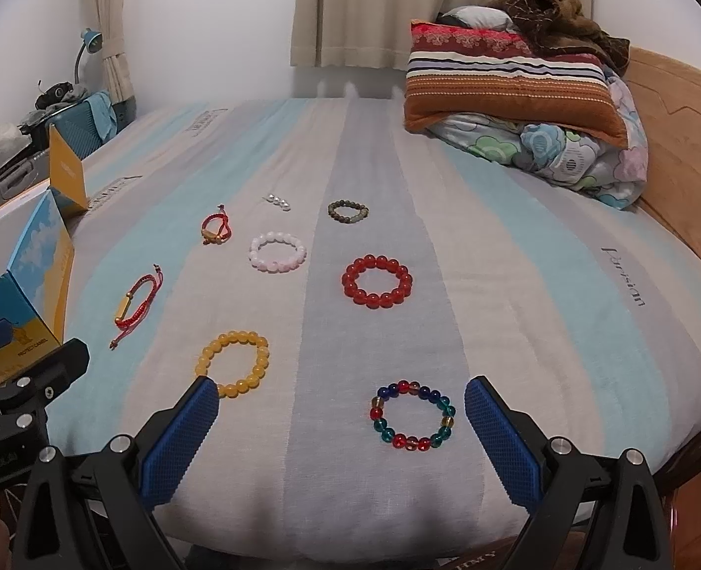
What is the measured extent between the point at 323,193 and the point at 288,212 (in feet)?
0.29

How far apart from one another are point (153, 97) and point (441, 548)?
1.73 metres

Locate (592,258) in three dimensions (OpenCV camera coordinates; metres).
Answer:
(0.408, -0.049, 0.396)

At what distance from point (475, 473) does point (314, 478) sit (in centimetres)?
11.8

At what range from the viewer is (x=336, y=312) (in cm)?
29.3

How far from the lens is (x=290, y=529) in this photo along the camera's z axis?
150mm

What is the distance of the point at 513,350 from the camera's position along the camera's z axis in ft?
0.87

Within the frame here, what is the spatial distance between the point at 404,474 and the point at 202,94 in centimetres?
151.0

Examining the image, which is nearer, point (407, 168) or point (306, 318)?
point (306, 318)

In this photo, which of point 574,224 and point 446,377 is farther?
point 574,224

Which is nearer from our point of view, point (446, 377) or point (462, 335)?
point (446, 377)

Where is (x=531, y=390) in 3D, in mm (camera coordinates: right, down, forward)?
(166, 95, 232)

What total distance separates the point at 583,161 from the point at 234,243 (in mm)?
829

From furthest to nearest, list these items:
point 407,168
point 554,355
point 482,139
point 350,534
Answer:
point 482,139
point 407,168
point 554,355
point 350,534

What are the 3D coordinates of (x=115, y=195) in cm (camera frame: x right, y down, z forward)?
(-52.0, -20.4, 51.0)

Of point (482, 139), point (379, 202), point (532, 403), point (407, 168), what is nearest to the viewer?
point (532, 403)

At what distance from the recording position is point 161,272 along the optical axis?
31.8cm

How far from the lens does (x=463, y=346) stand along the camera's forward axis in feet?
0.88

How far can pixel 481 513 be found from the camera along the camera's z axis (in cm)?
15.7

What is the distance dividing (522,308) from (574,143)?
0.61 m

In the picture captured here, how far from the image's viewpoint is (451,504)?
165mm

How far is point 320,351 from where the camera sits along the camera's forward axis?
0.26 m

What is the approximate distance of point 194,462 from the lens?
0.576ft
